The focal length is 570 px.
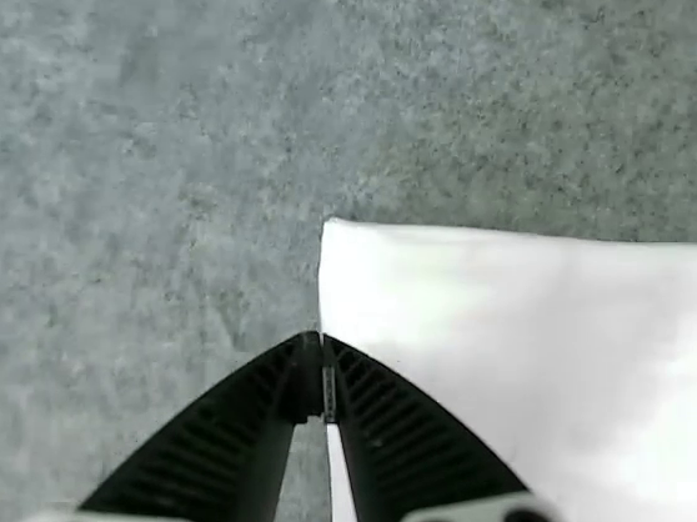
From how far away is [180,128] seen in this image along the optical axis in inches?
6.25

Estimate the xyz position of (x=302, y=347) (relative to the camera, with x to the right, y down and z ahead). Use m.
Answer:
(-0.010, 0.019, 0.123)

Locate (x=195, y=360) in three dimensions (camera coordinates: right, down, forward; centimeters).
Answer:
(-4.8, 3.1, 17.7)

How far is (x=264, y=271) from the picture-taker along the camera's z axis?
0.17 m

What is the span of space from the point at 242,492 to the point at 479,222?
11.1cm

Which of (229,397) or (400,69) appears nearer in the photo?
(229,397)

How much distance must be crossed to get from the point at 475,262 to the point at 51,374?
133mm

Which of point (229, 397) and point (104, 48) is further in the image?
point (104, 48)

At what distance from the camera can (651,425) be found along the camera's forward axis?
168mm

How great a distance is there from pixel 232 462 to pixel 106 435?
0.11m

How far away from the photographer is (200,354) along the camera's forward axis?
0.18 meters

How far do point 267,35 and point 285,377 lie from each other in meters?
0.10

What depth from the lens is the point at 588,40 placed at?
159mm

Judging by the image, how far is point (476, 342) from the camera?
167 millimetres

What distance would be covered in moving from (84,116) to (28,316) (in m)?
0.06

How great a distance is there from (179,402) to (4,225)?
0.07 metres

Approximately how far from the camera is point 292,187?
0.17 m

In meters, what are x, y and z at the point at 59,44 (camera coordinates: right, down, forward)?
(-0.077, -0.058, 0.151)

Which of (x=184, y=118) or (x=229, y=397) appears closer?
(x=229, y=397)

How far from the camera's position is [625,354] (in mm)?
168

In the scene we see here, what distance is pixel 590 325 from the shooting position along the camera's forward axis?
168 mm
